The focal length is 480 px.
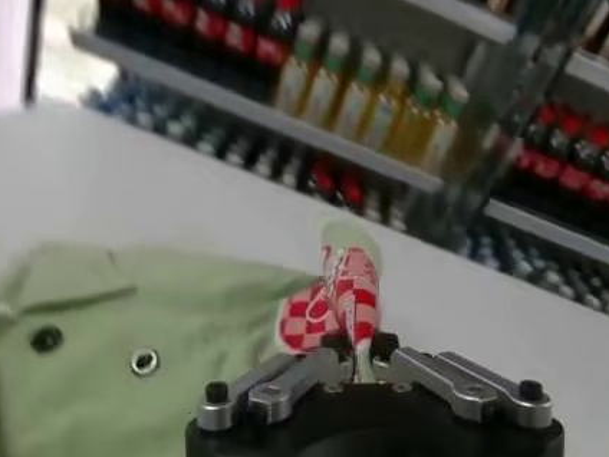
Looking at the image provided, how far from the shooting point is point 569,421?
0.39 meters

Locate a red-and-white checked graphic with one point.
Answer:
(343, 295)

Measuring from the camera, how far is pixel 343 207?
115.0 cm

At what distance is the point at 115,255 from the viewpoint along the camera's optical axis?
37.4cm

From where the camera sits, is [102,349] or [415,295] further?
[415,295]

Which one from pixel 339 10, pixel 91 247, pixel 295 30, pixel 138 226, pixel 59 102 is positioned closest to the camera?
pixel 91 247

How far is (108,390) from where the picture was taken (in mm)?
274

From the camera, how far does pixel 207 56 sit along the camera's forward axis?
105.8 centimetres

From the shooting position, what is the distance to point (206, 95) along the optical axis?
108.0 centimetres

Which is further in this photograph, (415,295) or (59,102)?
(59,102)

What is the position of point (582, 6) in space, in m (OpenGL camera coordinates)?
(0.504, 0.402, -0.825)

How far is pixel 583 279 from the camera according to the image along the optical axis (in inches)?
52.28

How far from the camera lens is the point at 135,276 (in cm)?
36.1

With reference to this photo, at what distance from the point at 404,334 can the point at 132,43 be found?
926 millimetres

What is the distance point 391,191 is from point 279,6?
1.846ft

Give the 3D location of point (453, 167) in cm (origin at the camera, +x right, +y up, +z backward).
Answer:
(33.8, 13.8, -105.8)

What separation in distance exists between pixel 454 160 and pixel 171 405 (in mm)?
913

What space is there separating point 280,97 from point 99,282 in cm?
80.1
